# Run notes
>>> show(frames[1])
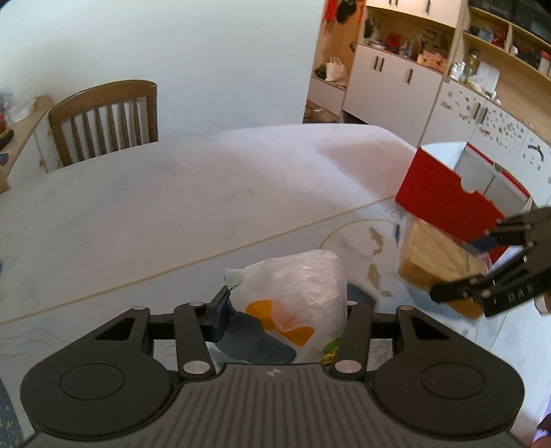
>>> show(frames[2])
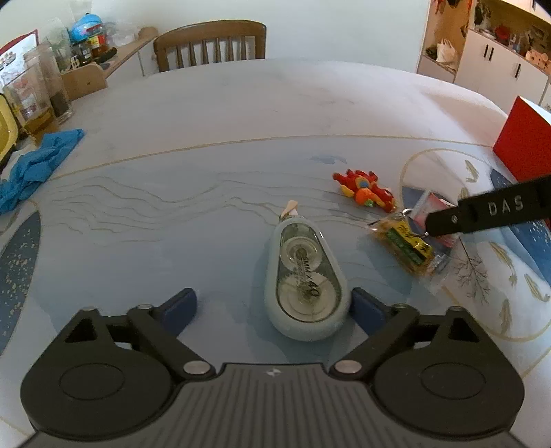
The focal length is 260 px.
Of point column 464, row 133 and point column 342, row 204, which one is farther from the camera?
Point column 464, row 133
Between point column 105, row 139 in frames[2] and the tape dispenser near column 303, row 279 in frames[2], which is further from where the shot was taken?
Point column 105, row 139 in frames[2]
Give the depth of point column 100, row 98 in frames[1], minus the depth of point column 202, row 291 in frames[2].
53 centimeters
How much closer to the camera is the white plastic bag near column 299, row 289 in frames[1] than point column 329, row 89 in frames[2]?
23 centimeters
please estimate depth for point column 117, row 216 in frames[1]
29 centimeters
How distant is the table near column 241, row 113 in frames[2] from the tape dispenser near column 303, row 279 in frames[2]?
23 centimeters
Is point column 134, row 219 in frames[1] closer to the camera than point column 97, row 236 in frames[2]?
No
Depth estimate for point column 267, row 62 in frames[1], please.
103 centimeters
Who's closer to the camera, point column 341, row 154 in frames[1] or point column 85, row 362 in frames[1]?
Point column 85, row 362 in frames[1]
